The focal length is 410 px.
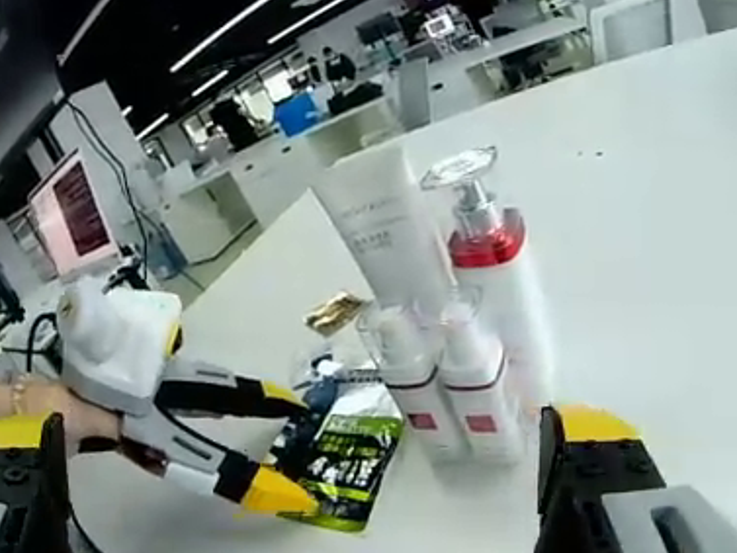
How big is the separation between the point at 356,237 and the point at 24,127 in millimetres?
684

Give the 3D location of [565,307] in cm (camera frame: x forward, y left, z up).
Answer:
(31.5, -16.4, -2.9)

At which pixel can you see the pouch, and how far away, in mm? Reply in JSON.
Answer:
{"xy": [350, 458], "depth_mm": 282}

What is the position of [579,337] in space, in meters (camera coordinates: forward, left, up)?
(0.282, -0.161, -0.048)

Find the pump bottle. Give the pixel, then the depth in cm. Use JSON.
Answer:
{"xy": [493, 272], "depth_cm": 20.2}

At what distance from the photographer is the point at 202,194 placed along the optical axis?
12.082 ft

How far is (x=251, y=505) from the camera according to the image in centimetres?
22.6

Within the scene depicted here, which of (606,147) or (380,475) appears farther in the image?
(606,147)

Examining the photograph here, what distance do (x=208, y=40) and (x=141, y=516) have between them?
551.0 cm

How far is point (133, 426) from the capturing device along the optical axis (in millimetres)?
214

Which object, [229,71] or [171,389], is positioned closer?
[171,389]

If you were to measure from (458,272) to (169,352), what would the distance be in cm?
17.7

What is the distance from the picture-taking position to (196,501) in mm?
296

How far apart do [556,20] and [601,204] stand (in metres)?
2.992

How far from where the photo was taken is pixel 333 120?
2.597 m

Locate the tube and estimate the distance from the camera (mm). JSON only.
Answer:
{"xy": [386, 233], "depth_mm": 226}

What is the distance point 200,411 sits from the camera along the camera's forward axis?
290 millimetres

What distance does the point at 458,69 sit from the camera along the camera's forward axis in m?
2.300

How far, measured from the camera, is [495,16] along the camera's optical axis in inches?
119.37
